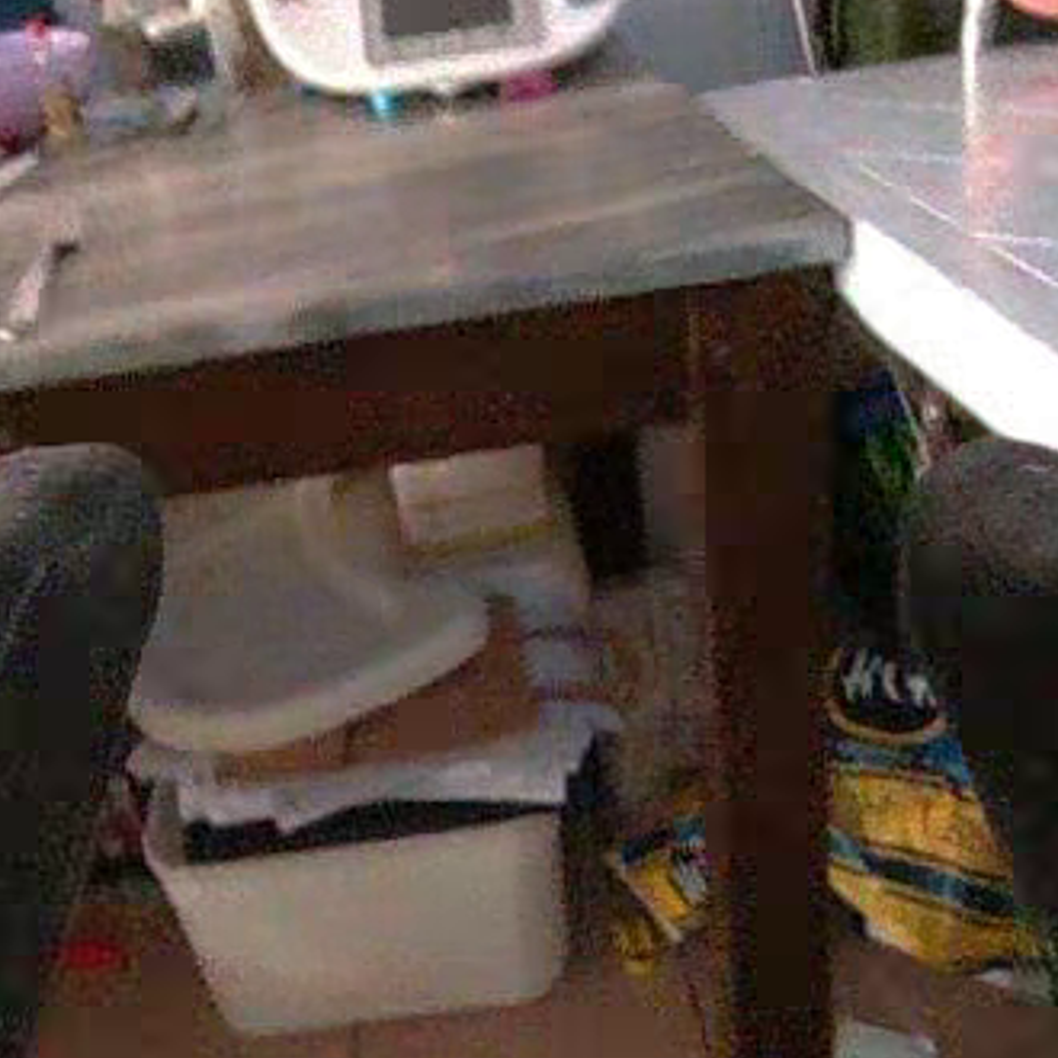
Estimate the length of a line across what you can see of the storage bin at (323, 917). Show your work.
Physical span ≈ 31.0 cm
Edge pixels: (179, 908), (566, 934)
Span in the image = √((566 − 179)² + (934 − 908)²) = 388 px
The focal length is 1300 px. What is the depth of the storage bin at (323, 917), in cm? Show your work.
Depth = focal length × physical span ÷ span in the image = 1300 × 31.0 ÷ 388 = 103.9 cm
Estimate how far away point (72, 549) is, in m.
0.083
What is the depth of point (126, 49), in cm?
108.8
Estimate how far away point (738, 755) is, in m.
0.681
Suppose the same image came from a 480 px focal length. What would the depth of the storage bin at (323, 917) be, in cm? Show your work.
Depth = focal length × physical span ÷ span in the image = 480 × 31.0 ÷ 388 = 38.4 cm
